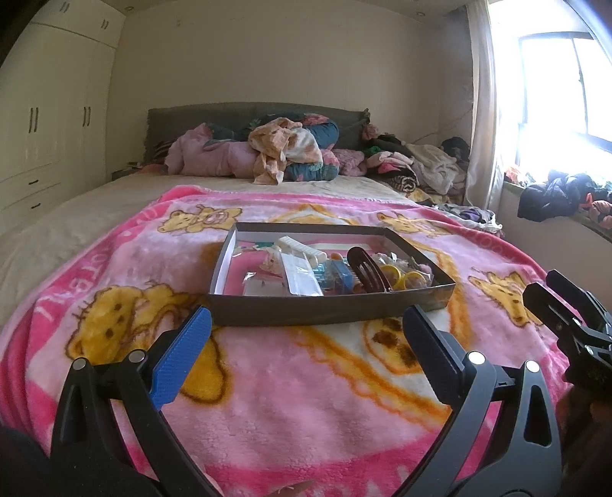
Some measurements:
What's the range from the camera to the spot at column 321, row 130? Use cm. Number only. Answer: 137.9
distance camera the shallow brown cardboard box @ column 328, row 312
Use cm. Number only. Answer: 23.4
Of the dark brown hair clip @ column 369, row 269 and the spot at column 162, row 121, is the latter farther from the camera? Write 1 for yes and 0 for no. Answer: 1
ok so the white comb @ column 300, row 249 and the pink bear-print blanket @ column 290, row 401, which one is further away from the camera in this shot Answer: white comb
How far does the spot at column 207, row 151 lie from the point of view of this shot? Use cm. Number only. Answer: 128.7
